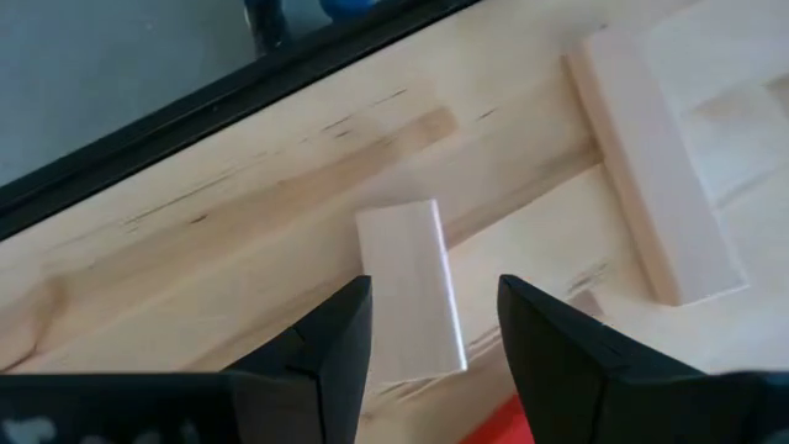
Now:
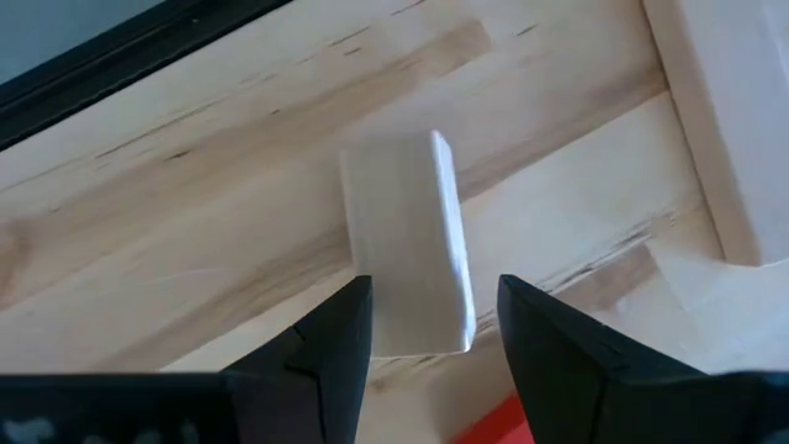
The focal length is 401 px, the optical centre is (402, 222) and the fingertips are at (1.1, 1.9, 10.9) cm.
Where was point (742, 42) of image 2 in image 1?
[653, 127]
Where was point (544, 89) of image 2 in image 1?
[501, 161]
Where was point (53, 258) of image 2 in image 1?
[87, 308]
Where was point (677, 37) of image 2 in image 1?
[604, 122]
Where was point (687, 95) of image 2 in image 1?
[615, 168]
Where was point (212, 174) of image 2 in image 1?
[228, 234]
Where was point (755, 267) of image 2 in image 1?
[679, 305]
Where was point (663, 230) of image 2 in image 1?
[603, 278]
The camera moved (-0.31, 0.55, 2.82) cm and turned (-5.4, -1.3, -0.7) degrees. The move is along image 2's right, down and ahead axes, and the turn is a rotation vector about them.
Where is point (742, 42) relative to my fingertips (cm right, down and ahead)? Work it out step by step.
In image 1: (653, 127)
Lens distortion: small
Corrected for the turn = (653, 127) rotated by (5.4, 1.3, 0.7) degrees = (674, 88)
Disparity in x = 674 - 742 = -68 px
Pixels from centre = 674 - 402 = 272 px
Depth = (focal length * move right - pixels from centre * move ahead) / disparity = (401 * (-0.31) - 272 * 2.82) / (-68) = (-124.31 - 767.04) / (-68) = -891.35 / (-68) = 13.1 cm
Right of the camera: about 11.2 cm
Down from the camera: about -6.0 cm
Offset = (right, down, depth) - fingertips = (11.2, -6.0, 13.1) - (1.1, 1.9, 10.9) = (10.1, -7.9, 2.2) cm
If I closed now, would that point be between the fingertips? no
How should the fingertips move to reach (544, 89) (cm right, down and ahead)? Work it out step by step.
In image 1: (501, 161)
Lens distortion: small
Corrected for the turn = (501, 161) rotated by (5.4, 1.3, 0.7) degrees = (514, 122)
Disparity in y = 122 - 89 = 33 px
Pixels from centre = 122 - 222 = -100 px
Depth = (focal length * move down - pixels from centre * move ahead) / disparity = (401 * 0.55 - (-100) * 2.82) / 33 = (220.55 - (-282)) / 33 = 502.55 / 33 = 15.2 cm
Right of the camera = (x - centre x) * depth / focal length = (544 - 402) * 15.2 / 401 = 5.4 cm
Down from the camera = (y - centre y) * depth / focal length = (89 - 222) * 15.2 / 401 = -5.0 cm
Offset = (right, down, depth) - fingertips = (5.4, -5.0, 15.2) - (1.1, 1.9, 10.9) = (4.3, -6.9, 4.3) cm
If I closed now, would that point be between the fingertips? no
